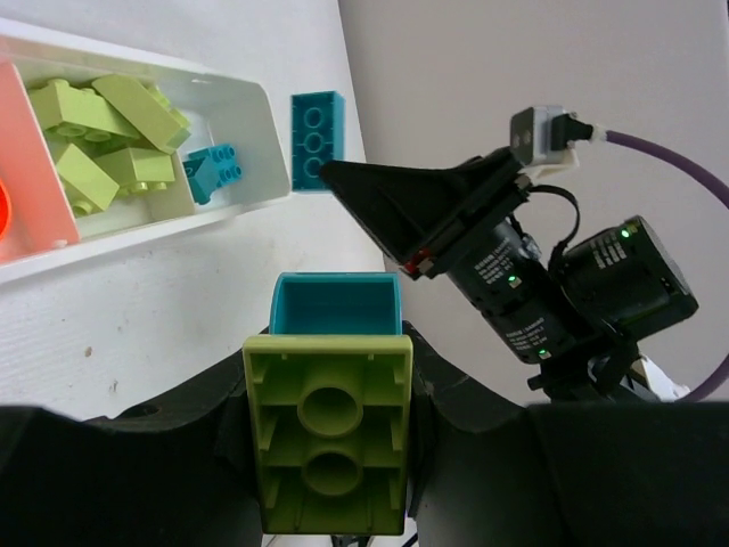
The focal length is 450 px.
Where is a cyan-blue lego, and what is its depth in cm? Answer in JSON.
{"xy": [317, 113], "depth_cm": 28.6}
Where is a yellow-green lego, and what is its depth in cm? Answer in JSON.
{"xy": [142, 105], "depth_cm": 24.6}
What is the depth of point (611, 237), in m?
0.271
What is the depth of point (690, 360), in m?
0.686
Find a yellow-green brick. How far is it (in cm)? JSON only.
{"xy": [140, 170], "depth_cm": 26.0}
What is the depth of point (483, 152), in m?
0.743
